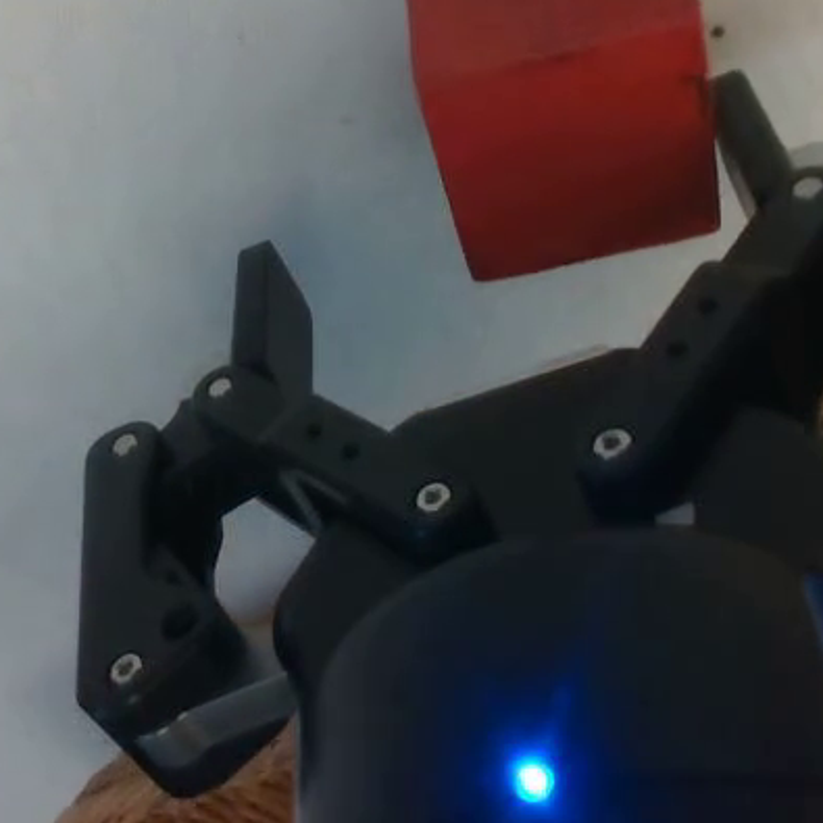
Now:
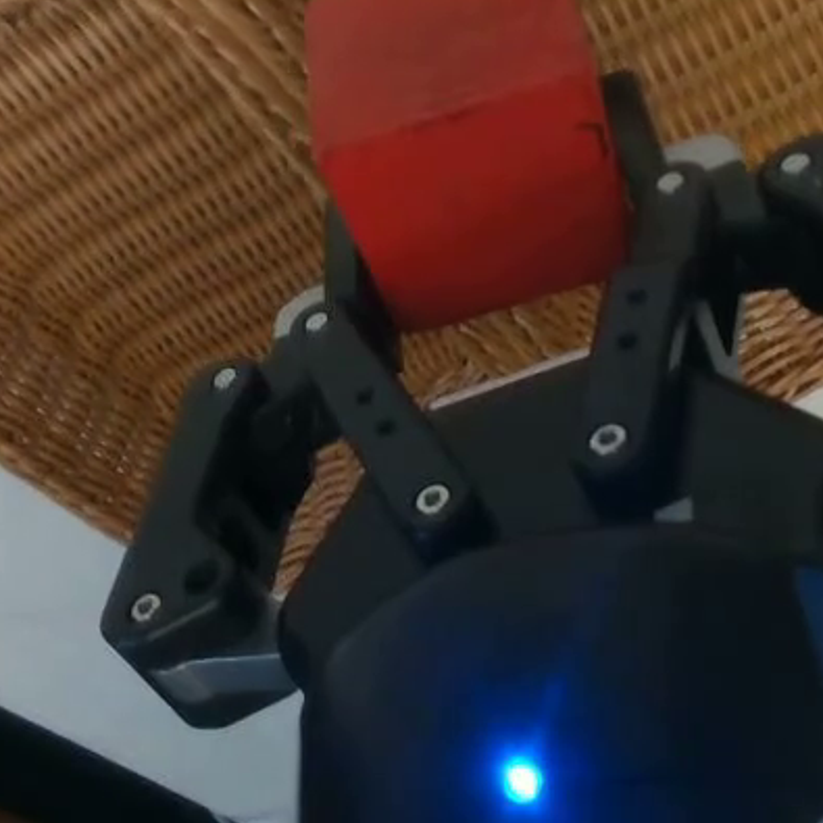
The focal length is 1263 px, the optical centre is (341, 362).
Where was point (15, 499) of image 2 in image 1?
out of view
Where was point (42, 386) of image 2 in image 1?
out of view
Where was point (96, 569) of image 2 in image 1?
out of view
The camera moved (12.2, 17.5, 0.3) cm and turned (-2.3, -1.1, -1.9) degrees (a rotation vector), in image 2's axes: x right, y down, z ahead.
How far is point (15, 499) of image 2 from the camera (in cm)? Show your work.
Match in image 1: out of view, so can't triangulate
Estimated depth ≈ 62.6 cm
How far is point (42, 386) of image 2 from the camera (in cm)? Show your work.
Match in image 1: out of view, so can't triangulate
Estimated depth ≈ 50.6 cm
